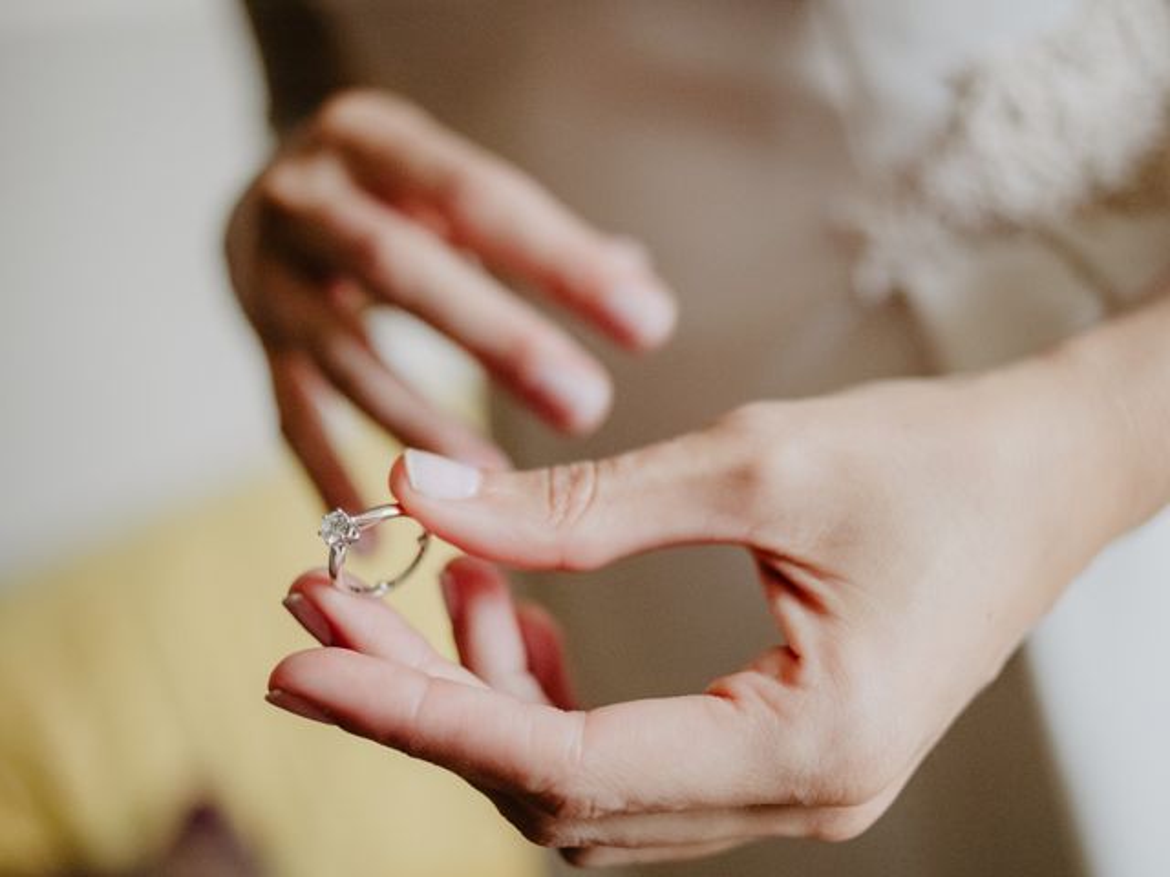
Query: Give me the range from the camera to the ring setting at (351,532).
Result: 27.6 centimetres
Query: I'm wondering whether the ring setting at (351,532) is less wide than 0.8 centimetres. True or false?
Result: False
